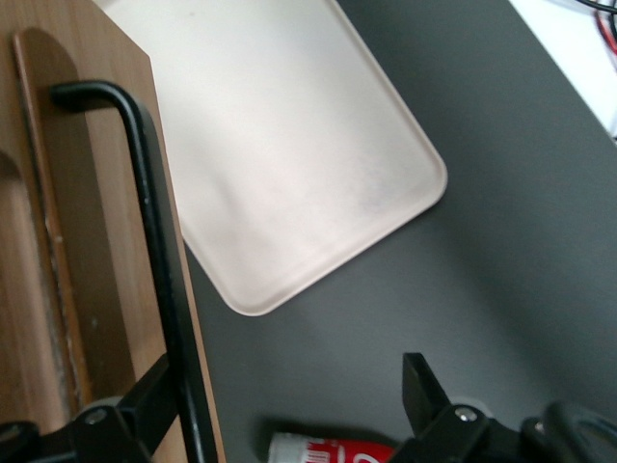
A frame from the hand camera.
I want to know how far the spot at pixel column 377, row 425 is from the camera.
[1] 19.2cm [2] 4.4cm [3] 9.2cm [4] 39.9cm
[4]

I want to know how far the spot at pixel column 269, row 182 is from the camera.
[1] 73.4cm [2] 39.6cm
[2]

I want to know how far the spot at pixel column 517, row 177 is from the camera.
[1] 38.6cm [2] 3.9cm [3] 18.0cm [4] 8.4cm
[1]

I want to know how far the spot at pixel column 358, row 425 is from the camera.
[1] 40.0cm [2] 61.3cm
[1]

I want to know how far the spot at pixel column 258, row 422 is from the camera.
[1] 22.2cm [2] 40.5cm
[2]

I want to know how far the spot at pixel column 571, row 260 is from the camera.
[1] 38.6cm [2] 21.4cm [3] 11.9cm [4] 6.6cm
[1]

